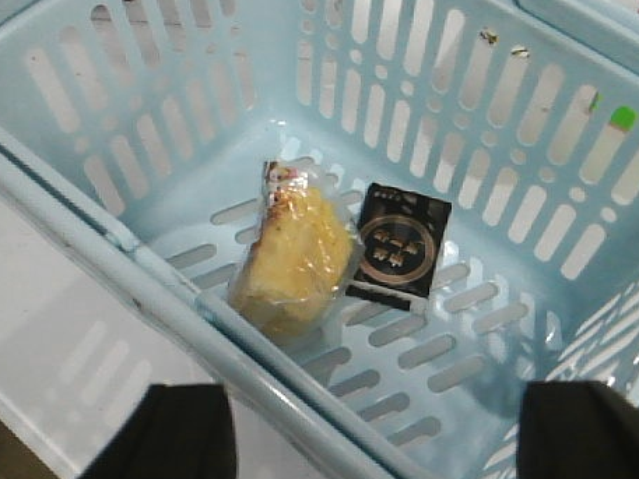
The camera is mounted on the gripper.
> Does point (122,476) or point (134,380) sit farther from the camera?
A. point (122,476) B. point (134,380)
B. point (134,380)
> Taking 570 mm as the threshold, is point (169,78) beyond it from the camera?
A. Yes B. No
B. No
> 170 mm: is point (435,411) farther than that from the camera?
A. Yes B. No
A. Yes
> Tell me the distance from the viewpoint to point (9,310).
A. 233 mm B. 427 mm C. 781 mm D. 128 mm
B. 427 mm
